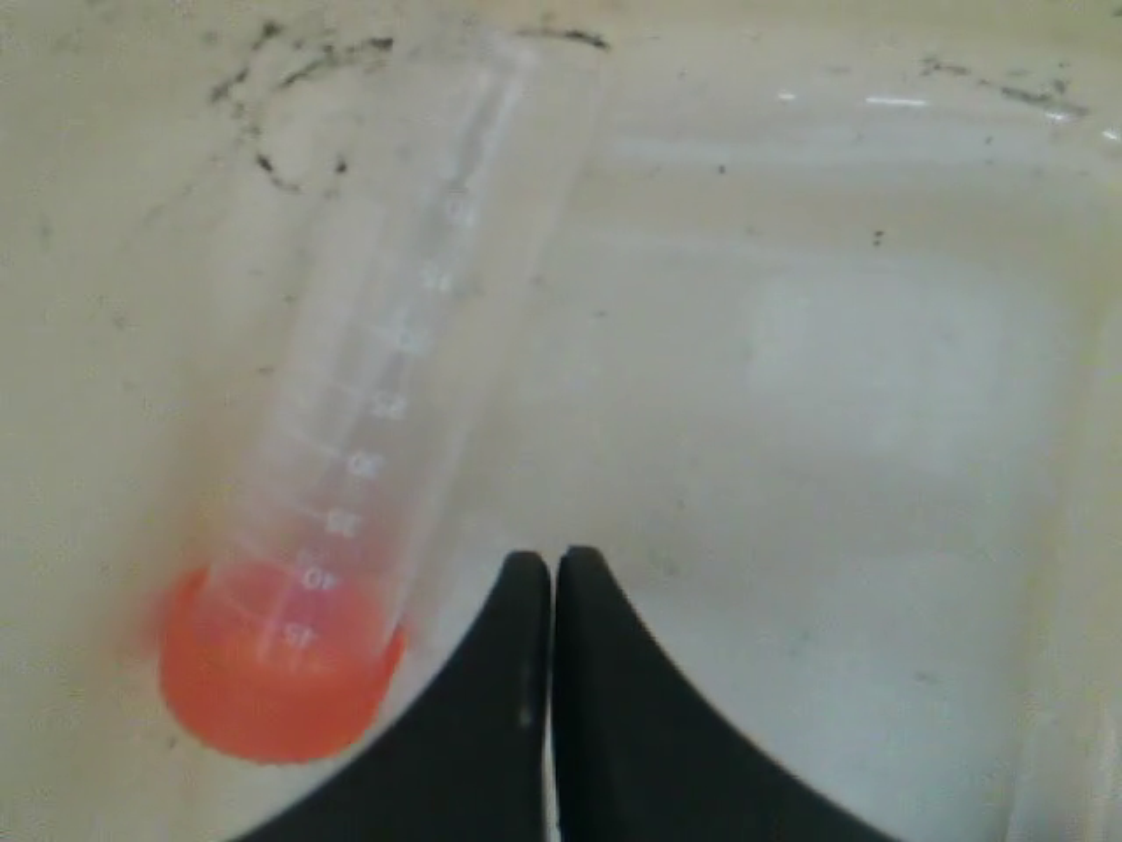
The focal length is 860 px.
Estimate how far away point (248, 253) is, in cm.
13.2
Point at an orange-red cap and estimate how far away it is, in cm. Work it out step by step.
Pixel: (263, 685)
Edges: (159, 637), (386, 690)
Size in the image = sqrt((386 - 159)^2 + (690 - 637)^2) = 233 px
Real size: about 3.4 cm
Depth = focal length * real size / size in the image = 860 * 3.4 / 233 = 12.5 cm
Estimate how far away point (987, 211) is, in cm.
12.2
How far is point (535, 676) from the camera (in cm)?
8.4
